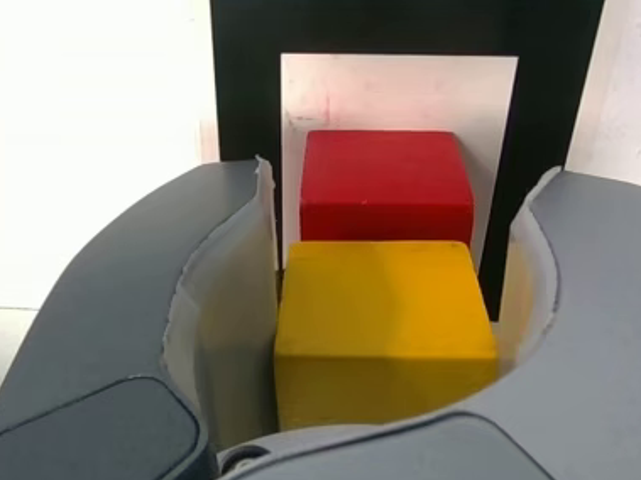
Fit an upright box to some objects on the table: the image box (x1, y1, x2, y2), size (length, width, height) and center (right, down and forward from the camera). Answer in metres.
1. red block: [299, 130, 474, 245]; [0.039, 0.011, 0.040]; [0.016, -0.016, 0.169] m

